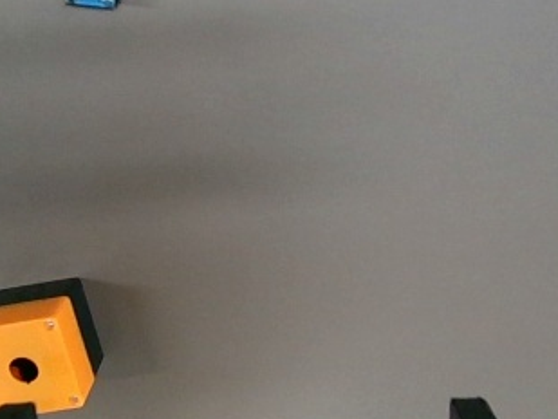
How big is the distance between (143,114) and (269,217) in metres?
0.124

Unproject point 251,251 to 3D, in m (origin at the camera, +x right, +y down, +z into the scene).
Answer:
(-0.021, 0.033, 0.556)

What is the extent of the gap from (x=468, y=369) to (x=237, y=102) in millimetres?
296

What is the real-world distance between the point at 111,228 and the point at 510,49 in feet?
1.082

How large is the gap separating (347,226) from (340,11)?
6.49 inches

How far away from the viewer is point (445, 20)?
1.596 ft

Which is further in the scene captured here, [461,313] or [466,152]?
[461,313]

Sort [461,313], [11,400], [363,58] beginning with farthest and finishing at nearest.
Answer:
[461,313]
[11,400]
[363,58]

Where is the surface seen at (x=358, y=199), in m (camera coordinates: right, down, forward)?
(0.061, -0.008, 0.538)

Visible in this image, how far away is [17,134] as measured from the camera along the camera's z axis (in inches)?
20.63

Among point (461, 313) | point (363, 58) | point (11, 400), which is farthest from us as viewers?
point (461, 313)

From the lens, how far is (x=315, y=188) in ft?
1.757

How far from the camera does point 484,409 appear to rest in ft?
0.486

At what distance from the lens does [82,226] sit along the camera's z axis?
55.1 cm

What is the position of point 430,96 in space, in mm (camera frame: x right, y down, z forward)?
(111, -83, 507)

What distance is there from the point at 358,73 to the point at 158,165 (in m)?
0.166

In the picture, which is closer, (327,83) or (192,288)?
(327,83)

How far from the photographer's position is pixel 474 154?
523mm

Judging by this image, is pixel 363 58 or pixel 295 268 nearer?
pixel 363 58

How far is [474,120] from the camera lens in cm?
51.3

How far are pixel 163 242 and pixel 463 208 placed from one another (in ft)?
0.771

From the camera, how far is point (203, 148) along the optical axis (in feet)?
1.724

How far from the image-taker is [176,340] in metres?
0.587
